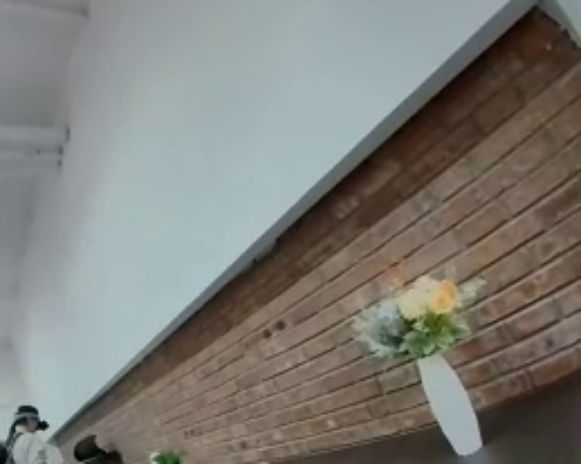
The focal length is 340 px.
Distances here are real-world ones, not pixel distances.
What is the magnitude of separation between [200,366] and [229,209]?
719 mm

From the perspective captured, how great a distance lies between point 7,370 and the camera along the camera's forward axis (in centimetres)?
320.3

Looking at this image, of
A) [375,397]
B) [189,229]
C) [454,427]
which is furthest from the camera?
[189,229]

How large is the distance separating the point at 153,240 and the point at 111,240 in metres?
0.38

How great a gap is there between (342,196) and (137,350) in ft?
3.69

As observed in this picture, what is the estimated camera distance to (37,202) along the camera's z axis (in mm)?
2183

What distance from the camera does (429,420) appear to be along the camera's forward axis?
0.80 metres

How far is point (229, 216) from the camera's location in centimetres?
102.1

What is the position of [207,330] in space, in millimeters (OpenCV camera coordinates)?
(-321, 387, 1288)

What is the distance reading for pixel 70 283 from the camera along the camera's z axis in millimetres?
1862

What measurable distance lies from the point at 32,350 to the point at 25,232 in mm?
1475

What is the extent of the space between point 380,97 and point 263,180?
355 millimetres

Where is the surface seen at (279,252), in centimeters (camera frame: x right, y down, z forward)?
(-3.3, 6.1, 108.2)

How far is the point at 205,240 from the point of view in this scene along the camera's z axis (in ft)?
3.57

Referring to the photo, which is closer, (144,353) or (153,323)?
(153,323)

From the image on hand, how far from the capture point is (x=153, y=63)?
3.996ft

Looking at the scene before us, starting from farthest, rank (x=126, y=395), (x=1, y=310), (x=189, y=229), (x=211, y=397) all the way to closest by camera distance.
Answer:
(x=1, y=310) > (x=126, y=395) > (x=211, y=397) > (x=189, y=229)

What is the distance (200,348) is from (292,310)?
1.668 ft

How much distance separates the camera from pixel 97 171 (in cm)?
153.5

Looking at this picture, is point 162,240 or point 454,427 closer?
point 454,427

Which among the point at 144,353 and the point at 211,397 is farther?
the point at 144,353

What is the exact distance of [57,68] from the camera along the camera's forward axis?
170.8 centimetres

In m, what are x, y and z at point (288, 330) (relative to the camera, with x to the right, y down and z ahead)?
(0.001, 0.308, 1.064)
